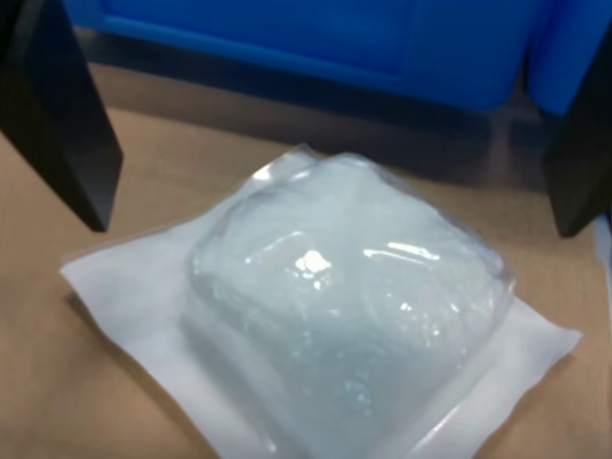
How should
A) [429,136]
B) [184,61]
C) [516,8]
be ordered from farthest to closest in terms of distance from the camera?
[184,61] → [429,136] → [516,8]

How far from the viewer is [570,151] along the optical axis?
0.109 metres

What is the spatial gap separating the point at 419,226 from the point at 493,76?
6.6 cm

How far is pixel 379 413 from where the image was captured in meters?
0.102

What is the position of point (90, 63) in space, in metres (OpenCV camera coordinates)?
(-0.071, -0.055, 0.207)

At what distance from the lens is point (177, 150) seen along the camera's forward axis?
178mm

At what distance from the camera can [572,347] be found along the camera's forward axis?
0.414 feet

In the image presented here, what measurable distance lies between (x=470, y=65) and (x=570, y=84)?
1.06 inches

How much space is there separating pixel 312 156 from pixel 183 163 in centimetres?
3.6

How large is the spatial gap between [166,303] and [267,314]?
0.120 ft

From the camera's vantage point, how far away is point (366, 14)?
0.530ft

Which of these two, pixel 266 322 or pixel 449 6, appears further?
pixel 449 6

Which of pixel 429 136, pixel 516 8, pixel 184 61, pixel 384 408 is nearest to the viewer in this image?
pixel 384 408

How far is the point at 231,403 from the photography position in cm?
11.6

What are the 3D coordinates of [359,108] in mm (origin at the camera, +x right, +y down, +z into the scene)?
(17, -39, 197)

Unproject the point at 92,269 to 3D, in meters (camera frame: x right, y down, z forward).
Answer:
(-0.048, 0.009, 0.139)

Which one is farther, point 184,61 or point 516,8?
point 184,61

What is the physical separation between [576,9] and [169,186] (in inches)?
4.37

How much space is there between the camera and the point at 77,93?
10.2cm

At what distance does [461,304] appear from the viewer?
11.1 cm

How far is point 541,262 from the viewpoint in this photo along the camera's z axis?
0.155 m

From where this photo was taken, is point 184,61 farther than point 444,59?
Yes

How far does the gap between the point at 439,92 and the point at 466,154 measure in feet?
0.072
